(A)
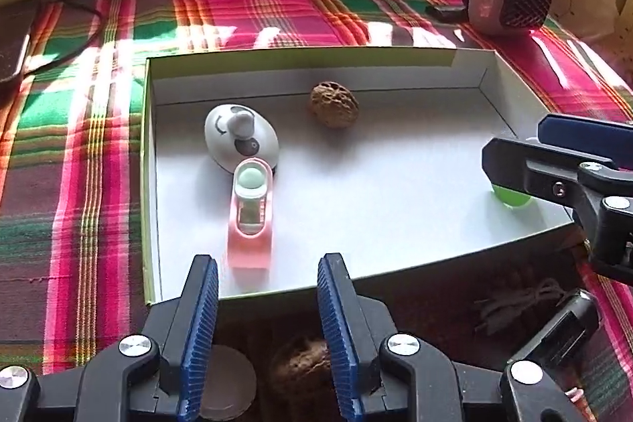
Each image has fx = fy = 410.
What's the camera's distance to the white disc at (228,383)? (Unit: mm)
I'd say 126 mm.
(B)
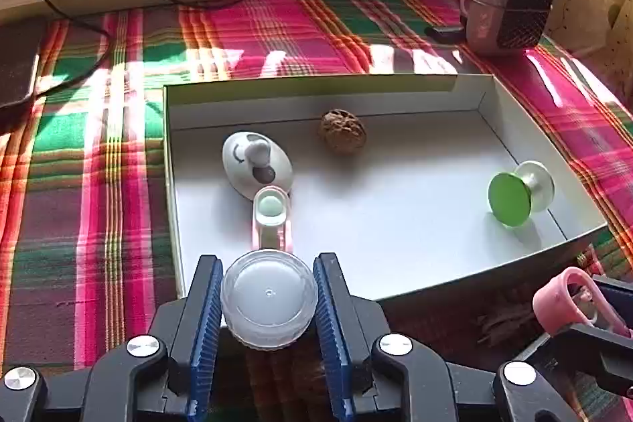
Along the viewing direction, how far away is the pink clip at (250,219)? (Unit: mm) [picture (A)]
That's 171 mm.
